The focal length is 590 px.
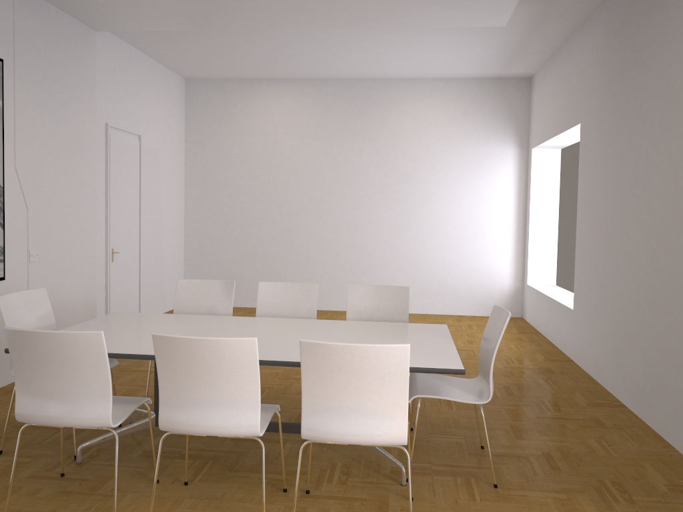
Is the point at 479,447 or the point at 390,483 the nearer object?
the point at 390,483

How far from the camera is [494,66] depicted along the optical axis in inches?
313

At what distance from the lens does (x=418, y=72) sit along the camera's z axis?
27.5 ft

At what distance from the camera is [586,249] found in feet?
19.0

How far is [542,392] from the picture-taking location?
500 cm

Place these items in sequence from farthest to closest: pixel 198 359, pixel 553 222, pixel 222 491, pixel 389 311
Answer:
1. pixel 553 222
2. pixel 389 311
3. pixel 222 491
4. pixel 198 359

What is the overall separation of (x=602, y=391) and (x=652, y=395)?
90 centimetres

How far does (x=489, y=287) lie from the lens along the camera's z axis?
8767 millimetres

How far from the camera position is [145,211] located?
25.7 feet

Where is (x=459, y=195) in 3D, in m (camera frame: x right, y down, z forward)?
(1.75, -0.71, 8.75)

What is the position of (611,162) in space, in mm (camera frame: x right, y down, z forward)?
(2347, -708, 5145)

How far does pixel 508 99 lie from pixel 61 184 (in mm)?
6106

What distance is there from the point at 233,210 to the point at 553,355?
5.11 metres

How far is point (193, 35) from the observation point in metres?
6.81

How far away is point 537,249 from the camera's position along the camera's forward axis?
844cm

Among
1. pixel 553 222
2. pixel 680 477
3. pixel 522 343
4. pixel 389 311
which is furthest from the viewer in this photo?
pixel 553 222

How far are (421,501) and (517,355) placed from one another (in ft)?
11.7

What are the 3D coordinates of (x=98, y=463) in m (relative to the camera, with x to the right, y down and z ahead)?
(-1.41, 1.27, 3.43)

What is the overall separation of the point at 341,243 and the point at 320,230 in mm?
378

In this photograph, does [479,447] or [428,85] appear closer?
[479,447]

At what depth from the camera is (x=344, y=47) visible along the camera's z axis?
7208mm

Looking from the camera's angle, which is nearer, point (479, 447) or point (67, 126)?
point (479, 447)

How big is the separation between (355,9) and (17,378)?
162 inches
